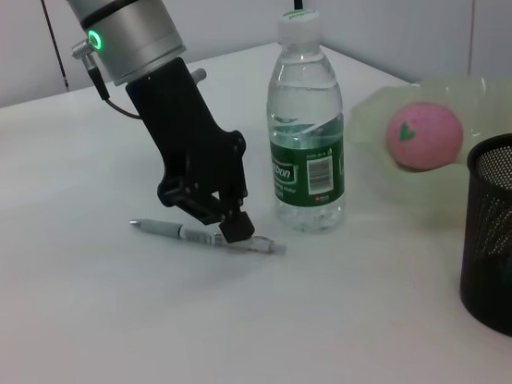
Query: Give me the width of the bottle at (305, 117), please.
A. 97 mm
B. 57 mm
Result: B
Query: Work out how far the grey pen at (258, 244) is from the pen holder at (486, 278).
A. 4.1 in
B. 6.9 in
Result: B
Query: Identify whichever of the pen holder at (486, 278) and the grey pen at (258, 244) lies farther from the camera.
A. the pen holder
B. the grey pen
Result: B
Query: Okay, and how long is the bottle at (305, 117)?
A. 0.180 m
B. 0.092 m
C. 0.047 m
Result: A
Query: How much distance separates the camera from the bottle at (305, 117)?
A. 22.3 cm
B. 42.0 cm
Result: B
